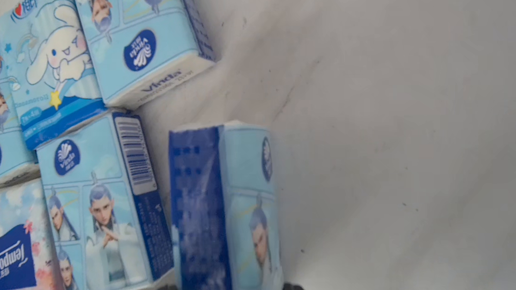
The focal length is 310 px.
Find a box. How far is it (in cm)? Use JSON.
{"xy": [97, 175], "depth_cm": 14.0}
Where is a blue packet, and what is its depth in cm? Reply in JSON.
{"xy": [48, 64], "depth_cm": 15.3}
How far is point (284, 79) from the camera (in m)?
0.138
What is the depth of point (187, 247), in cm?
8.1
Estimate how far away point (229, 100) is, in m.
0.148
